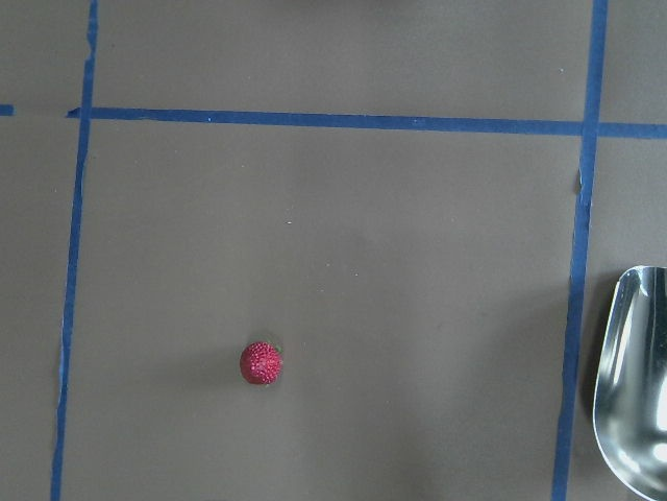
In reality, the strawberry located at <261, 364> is 31 mm wide.
